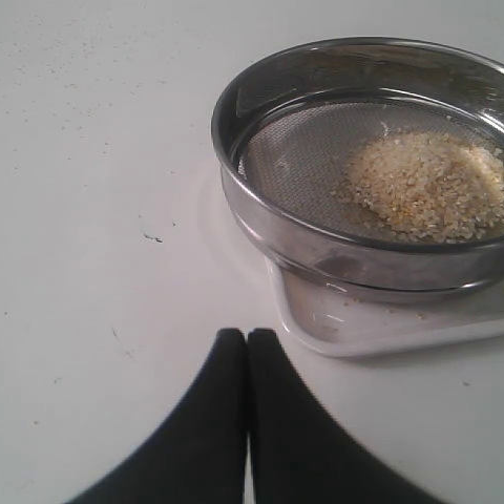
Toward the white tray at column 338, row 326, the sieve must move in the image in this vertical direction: down.
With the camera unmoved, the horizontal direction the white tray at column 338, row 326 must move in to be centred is left.
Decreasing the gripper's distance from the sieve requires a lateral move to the right.
